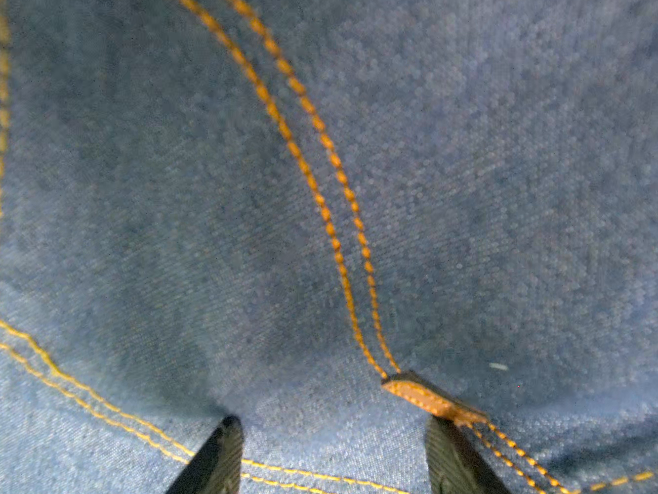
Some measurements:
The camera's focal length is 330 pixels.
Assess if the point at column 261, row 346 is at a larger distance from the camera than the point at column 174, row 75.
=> Yes.
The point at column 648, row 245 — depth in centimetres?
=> About 6.1 cm.
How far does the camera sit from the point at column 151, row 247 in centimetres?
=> About 7.4 cm.
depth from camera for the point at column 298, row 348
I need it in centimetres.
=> About 8.4 cm.
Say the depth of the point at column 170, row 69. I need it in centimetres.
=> About 6.1 cm.
